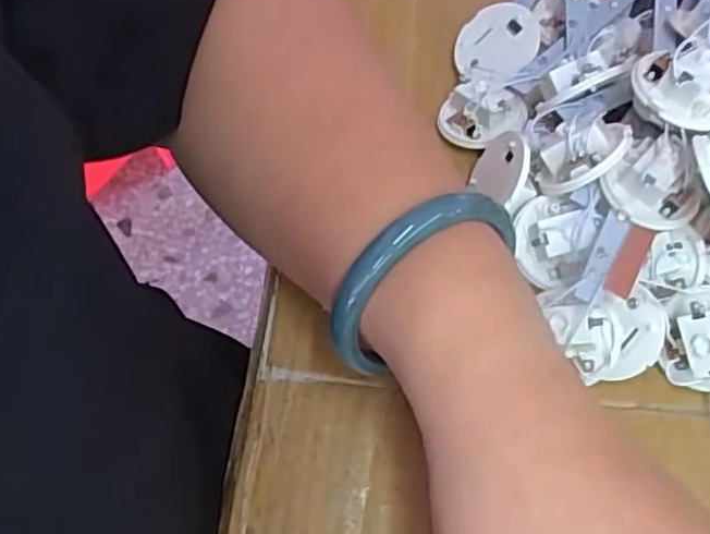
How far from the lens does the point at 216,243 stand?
4.060ft

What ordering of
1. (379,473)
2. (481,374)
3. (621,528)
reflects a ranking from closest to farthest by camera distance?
(621,528), (481,374), (379,473)

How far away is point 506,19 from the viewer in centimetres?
33.4

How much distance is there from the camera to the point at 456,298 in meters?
0.205

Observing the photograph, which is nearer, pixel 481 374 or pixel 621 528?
pixel 621 528

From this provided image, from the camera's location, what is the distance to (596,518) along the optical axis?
0.557 ft

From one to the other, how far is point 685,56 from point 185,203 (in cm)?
110.3

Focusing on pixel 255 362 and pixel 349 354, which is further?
pixel 255 362

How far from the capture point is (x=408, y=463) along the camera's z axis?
264mm

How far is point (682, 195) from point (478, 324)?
11.4 centimetres

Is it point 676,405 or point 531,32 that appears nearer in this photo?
point 676,405

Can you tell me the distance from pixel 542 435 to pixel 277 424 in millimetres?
119

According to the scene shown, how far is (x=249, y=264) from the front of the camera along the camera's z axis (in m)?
1.214

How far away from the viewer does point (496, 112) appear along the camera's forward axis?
1.023 feet

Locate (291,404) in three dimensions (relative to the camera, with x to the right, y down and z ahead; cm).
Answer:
(-2.4, 5.3, 27.4)

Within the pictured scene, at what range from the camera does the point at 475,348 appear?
7.75 inches

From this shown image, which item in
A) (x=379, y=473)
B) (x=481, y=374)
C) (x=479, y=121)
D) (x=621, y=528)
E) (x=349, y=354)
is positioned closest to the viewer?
(x=621, y=528)

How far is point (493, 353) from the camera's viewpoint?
0.196 m

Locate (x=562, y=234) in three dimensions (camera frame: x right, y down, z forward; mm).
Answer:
(77, -11, 269)

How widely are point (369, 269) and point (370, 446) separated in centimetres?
8.3

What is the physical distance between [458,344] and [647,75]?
0.139 m

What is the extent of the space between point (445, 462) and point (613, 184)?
0.134m

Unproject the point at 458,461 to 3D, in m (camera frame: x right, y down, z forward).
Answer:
(0.027, 0.051, 0.188)
